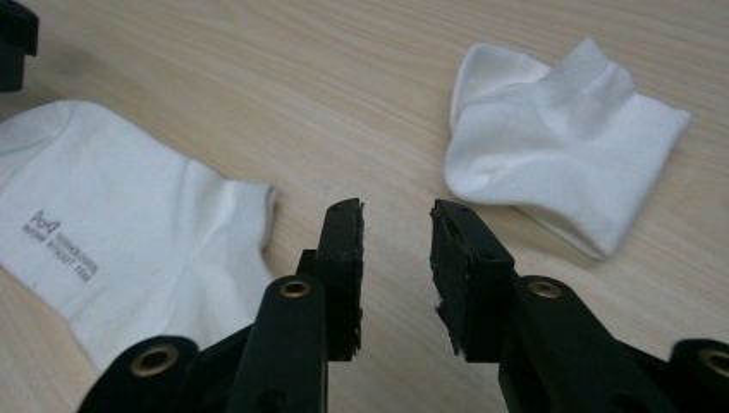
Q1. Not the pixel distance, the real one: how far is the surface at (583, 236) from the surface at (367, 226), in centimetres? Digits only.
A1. 8.3

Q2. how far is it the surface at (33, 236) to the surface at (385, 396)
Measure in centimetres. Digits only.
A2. 16.5

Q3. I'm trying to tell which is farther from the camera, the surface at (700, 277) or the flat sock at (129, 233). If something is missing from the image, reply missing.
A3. flat sock at (129, 233)

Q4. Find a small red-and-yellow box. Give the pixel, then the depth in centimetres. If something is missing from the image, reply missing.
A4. missing

